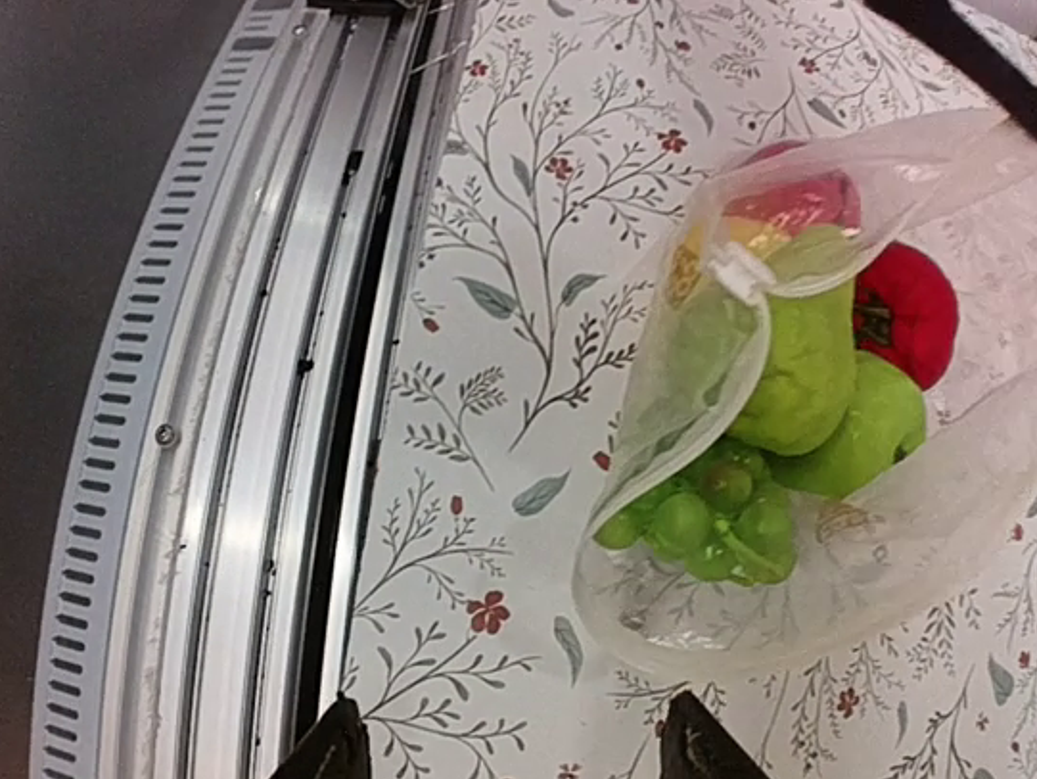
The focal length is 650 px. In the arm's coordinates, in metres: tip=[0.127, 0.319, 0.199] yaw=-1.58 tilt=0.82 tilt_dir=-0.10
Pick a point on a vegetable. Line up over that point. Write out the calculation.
Vegetable: pixel (907, 309)
Where the gripper would land: (470, 669)
Error right in the picture ~ 0.186 m
Error up in the picture ~ 0.134 m
Picture right, in the arm's axes = (cos(yaw), sin(yaw)) = (cos(-1.58), sin(-1.58)) = (-0.009, -1.000)
Picture up, in the arm's axes = (-sin(yaw), cos(yaw)) = (1.000, -0.009)
Move = error right * picture right + error up * picture up = 0.186 * (-0.009, -1.000) + 0.134 * (1.000, -0.009) = (0.132, -0.187) m
New position = tip + move = (0.127, 0.319) + (0.132, -0.187) = (0.259, 0.132) m
Distance to move = sqrt(0.132**2 + (-0.187)**2) = 0.229 m
Lined up before the move (within 0.02 m)? 0.229 >= 0.02, so no
